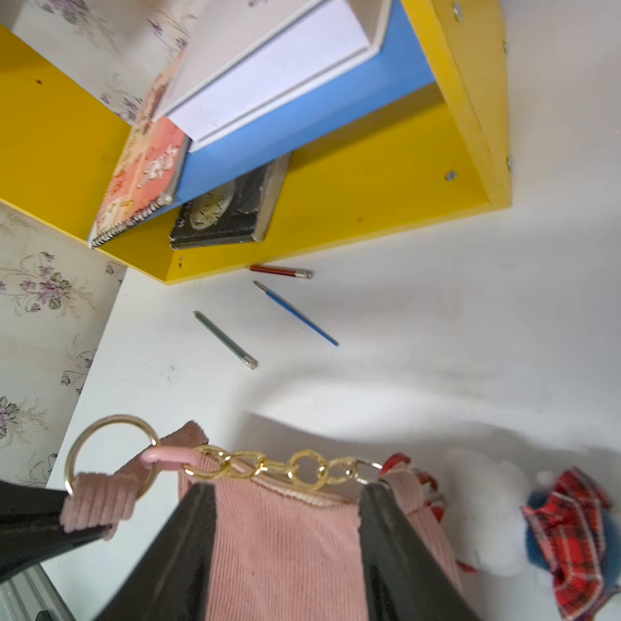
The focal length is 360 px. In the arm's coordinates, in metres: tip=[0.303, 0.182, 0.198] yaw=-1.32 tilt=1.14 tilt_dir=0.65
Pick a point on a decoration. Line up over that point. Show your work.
Decoration: pixel (565, 528)
Going straight down, the gripper lands at: (479, 515)
Gap right in the picture ≈ 0.044 m
Gap up in the picture ≈ -0.005 m
Picture right, in the arm's axes = (cos(yaw), sin(yaw)) = (cos(-1.32), sin(-1.32)) = (0.248, -0.969)
Picture up, in the arm's axes = (-sin(yaw), cos(yaw)) = (0.969, 0.248)
Move = gap right × picture right + gap up × picture up = 0.044 × (0.248, -0.969) + (-0.005) × (0.969, 0.248) = (0.006, -0.044) m
New position = tip + move = (0.303, 0.182) + (0.006, -0.044) = (0.309, 0.138) m
Distance to move = √(0.006² + (-0.044)²) = 0.044 m
Lined up to begin with (within 0.02 m)? 0.044 ≥ 0.02, so no
